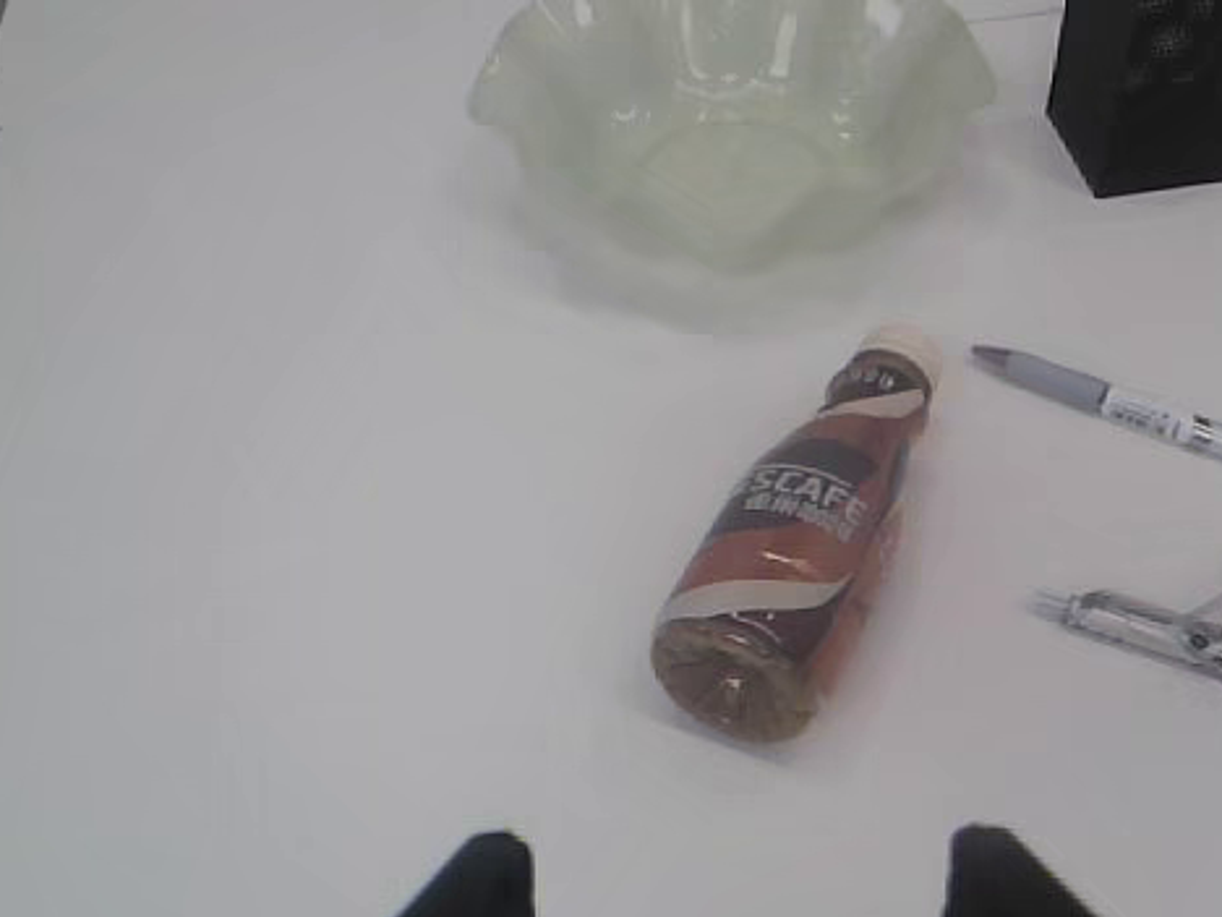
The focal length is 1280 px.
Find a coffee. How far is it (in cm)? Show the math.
Position in the image: (792, 549)
Edges: (734, 491), (882, 575)
Apparent size = √((882 - 734)² + (575 - 491)²) = 170 px
Actual size ≈ 5.4 cm
Depth = focal length × actual size / apparent size = 1280 × 5.4 / 170 = 40.7 cm
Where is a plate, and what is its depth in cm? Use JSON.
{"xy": [727, 134], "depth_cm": 61.5}
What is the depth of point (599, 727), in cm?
41.6
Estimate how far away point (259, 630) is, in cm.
44.4
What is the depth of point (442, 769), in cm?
40.8
